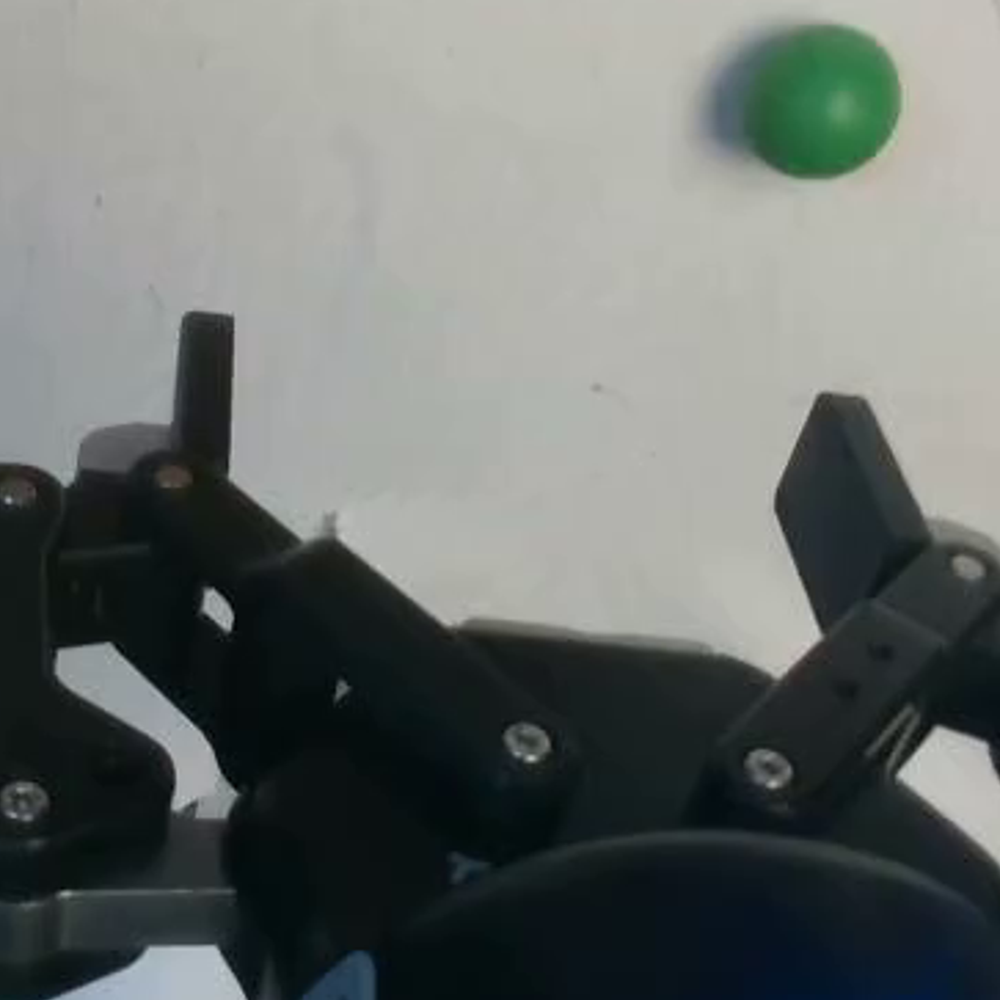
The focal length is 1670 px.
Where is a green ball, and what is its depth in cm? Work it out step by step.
Location: (827, 95)
Endpoints: (747, 101), (899, 101)
Size in the image = 899 - 747 = 152 px
Physical size ≈ 4.1 cm
Distance = focal length · physical size / size in the image = 1670 · 4.1 / 152 = 45.0 cm
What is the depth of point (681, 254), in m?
0.539
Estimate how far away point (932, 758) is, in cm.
67.2
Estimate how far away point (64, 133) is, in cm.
50.9
